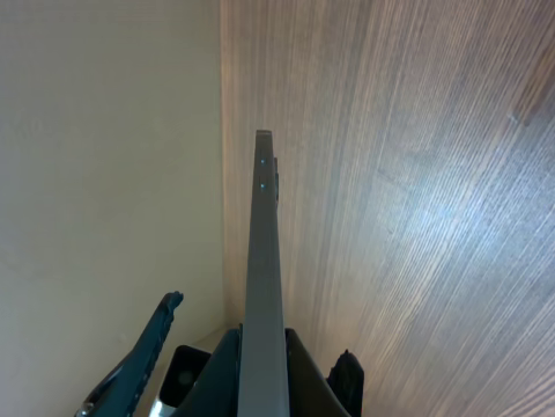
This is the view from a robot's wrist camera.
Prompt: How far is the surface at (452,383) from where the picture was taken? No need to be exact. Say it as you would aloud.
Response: forty-four centimetres

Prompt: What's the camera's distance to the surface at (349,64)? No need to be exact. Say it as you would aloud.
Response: thirty-eight centimetres

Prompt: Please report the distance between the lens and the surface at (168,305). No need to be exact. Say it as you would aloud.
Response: fourteen centimetres

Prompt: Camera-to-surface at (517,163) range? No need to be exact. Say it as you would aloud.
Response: thirty centimetres

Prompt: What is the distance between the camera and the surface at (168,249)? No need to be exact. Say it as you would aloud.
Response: sixty-seven centimetres

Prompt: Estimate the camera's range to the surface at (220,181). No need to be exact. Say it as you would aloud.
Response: sixty-seven centimetres

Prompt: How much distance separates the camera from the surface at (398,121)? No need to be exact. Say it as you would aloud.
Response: thirty-six centimetres

